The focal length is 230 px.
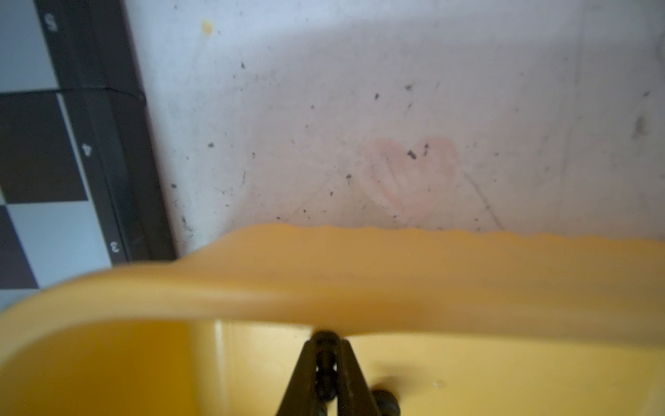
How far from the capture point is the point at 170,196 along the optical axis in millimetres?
96

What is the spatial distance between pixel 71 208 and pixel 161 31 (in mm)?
66

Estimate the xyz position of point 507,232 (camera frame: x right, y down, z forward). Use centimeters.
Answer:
(7.2, 0.5, 9.2)

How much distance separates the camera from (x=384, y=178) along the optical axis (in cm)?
9.0

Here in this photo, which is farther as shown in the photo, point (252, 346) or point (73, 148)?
point (252, 346)

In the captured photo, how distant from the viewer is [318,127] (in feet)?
0.283

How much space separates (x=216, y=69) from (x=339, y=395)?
0.107m

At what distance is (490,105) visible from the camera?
3.21 inches

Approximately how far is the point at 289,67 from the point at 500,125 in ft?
0.254

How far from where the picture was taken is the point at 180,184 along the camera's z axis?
0.095m

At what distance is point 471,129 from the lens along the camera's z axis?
0.275 feet

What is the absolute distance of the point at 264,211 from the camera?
0.314ft

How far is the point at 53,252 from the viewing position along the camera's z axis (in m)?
0.087

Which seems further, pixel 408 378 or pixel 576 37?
pixel 408 378

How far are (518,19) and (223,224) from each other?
0.406ft

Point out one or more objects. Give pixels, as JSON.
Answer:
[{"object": "yellow tray", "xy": [324, 280]}]

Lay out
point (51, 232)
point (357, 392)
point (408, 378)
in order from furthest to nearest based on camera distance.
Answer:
point (408, 378)
point (51, 232)
point (357, 392)

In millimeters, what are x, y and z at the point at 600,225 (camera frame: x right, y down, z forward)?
(106, 2, 90)
